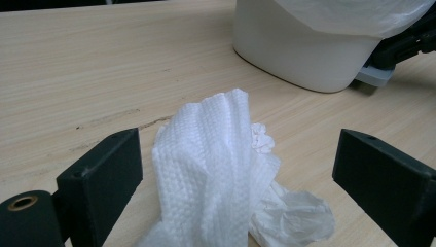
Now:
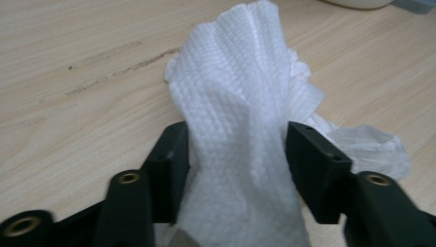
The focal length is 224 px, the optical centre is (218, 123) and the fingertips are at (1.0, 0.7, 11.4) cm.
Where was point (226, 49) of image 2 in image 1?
[201, 127]
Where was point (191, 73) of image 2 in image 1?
[170, 143]
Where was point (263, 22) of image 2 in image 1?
[235, 106]
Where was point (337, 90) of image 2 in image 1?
[297, 159]
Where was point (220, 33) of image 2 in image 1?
[201, 113]
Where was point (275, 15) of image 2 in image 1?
[244, 102]
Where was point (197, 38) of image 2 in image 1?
[183, 115]
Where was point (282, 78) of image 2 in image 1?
[245, 153]
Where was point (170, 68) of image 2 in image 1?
[159, 134]
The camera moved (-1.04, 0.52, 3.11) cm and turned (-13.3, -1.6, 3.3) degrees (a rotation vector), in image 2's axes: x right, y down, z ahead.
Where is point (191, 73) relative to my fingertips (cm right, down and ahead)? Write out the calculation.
Match in image 1: (170, 143)
Lens distortion: small
With the camera's turn undone = (170, 143) rotated by (13.3, 1.6, -3.3) degrees = (176, 93)
Parallax in y = 93 − 73 = 20 px
Pixels from centre = 93 − 123 = -30 px
Depth = (focal length × move down − pixels from centre × move ahead) / parallax = (224 × 0.52 − (-30) × 3.11) / 20 = (116.48 − (-93.3)) / 20 = 209.78 / 20 = 10.5 cm
Right of the camera = (x − centre x) × depth / focal length = (191 − 218) × 10.5 / 224 = -1.3 cm
Down from the camera = (y − centre y) × depth / focal length = (73 − 123) × 10.5 / 224 = -2.3 cm
Offset = (right, down, depth) − fingertips = (-1.3, -2.3, 10.5) − (1.0, 0.7, 11.4) = (-2.3, -3.0, -0.9) cm
Would closing now pinch that exact spot? no
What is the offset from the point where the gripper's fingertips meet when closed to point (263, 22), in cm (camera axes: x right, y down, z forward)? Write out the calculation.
Match in image 1: (235, 106)
Lens distortion: small
With the camera's turn undone = (235, 106) rotated by (13.3, 1.6, -3.3) degrees = (240, 50)
Parallax in y = 50 − 22 = 28 px
Pixels from centre = 50 − 123 = -73 px
Depth = (focal length × move down − pixels from centre × move ahead) / parallax = (224 × 0.52 − (-73) × 3.11) / 28 = (116.48 − (-227.03)) / 28 = 343.51 / 28 = 12.3 cm
Right of the camera = (x − centre x) × depth / focal length = (263 − 218) × 12.3 / 224 = 2.5 cm
Down from the camera = (y − centre y) × depth / focal length = (22 − 123) × 12.3 / 224 = -5.5 cm
Offset = (right, down, depth) − fingertips = (2.5, -5.5, 12.3) − (1.0, 0.7, 11.4) = (1.5, -6.2, 0.9) cm
Would closing now pinch that exact spot? no
